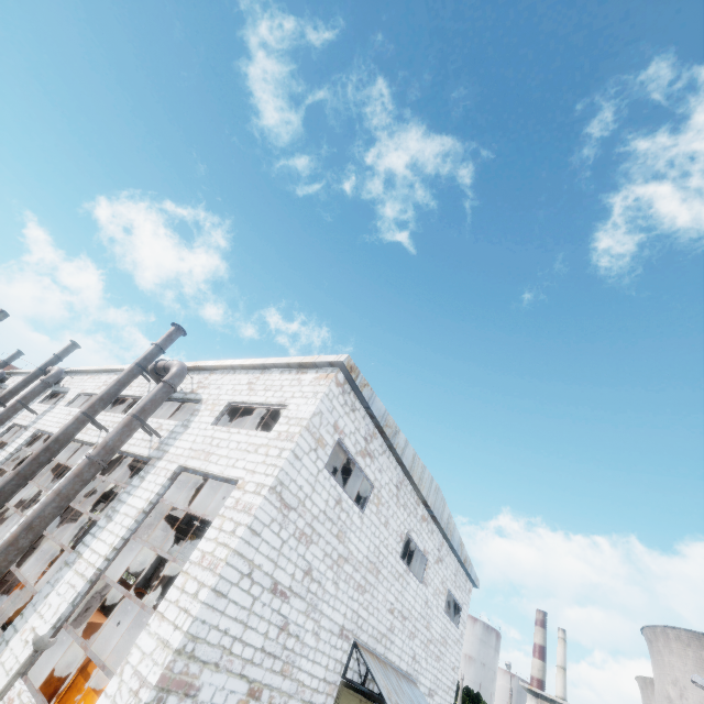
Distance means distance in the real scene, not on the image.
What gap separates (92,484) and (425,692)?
53.3ft

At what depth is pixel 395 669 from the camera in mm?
12859

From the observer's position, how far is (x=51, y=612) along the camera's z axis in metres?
8.48

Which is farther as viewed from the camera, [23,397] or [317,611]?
[23,397]

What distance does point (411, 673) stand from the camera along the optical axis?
14.2 meters

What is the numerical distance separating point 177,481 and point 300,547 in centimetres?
432

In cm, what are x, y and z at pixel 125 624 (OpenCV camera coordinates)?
(-1588, 1913, 2473)

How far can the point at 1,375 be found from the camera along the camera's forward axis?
28.8 m

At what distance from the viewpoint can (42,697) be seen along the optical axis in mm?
7129

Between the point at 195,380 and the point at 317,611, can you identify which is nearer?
the point at 317,611

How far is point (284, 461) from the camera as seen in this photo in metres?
8.95

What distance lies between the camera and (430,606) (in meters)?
16.0

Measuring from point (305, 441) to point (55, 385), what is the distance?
22620 mm

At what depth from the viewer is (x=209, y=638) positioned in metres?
7.07

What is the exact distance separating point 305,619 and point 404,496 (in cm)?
613

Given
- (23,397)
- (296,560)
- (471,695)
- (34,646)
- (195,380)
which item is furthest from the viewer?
(471,695)

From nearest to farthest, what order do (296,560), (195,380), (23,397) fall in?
(296,560) < (195,380) < (23,397)

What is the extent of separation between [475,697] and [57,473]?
65135 millimetres

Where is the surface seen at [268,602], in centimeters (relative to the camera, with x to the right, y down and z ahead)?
(-197, 594, 835)

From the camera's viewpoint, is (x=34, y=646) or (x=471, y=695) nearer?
(x=34, y=646)

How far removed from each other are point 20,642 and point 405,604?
1188 cm

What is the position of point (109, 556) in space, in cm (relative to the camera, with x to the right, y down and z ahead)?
(-631, 531, 916)

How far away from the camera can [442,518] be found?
16.8m
